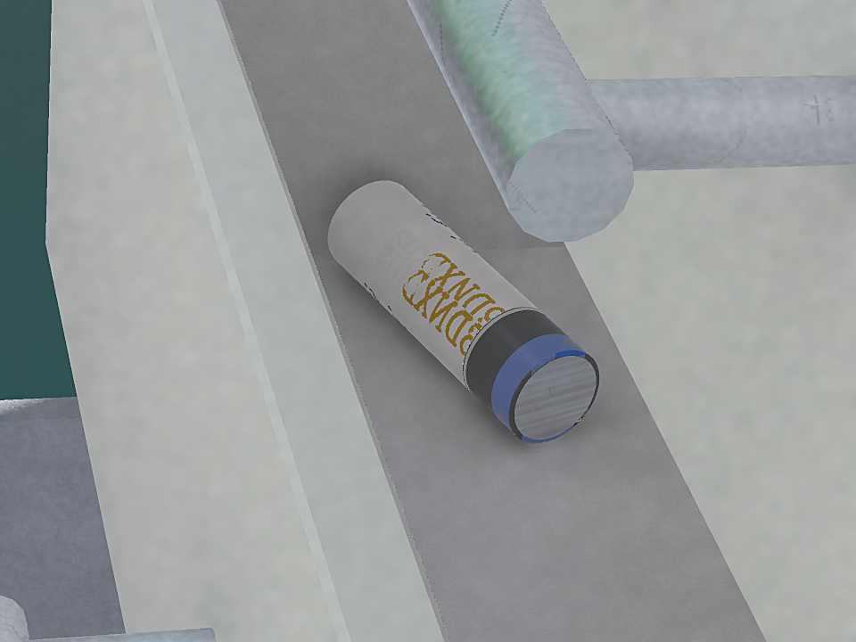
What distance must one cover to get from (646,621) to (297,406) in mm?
170

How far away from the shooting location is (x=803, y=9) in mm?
248

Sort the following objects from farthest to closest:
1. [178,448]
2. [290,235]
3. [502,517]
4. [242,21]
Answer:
[242,21], [502,517], [178,448], [290,235]

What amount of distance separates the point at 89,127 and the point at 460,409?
0.315 feet

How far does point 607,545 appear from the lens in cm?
49.2

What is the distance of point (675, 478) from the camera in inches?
20.16

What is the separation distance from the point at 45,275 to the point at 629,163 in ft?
2.574

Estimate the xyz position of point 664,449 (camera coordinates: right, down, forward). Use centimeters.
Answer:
(4.6, 2.5, 52.0)

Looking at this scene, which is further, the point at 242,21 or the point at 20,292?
the point at 20,292

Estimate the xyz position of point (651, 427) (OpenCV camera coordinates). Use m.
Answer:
(0.044, 0.021, 0.526)

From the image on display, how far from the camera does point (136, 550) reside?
44.1cm

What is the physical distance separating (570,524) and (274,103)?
0.112 metres

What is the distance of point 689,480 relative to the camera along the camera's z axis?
28.4 cm

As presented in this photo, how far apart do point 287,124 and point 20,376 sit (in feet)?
1.575

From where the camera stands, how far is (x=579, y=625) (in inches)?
18.56

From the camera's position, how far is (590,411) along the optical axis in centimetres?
52.8

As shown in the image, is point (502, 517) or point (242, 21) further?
point (242, 21)

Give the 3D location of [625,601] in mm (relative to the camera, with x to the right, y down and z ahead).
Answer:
(35, 50, 479)

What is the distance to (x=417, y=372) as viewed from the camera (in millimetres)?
534

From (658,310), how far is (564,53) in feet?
0.220

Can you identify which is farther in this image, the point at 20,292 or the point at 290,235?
the point at 20,292

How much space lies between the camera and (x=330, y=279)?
56.0 cm

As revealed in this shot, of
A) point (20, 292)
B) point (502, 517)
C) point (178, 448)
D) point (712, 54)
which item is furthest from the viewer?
point (20, 292)
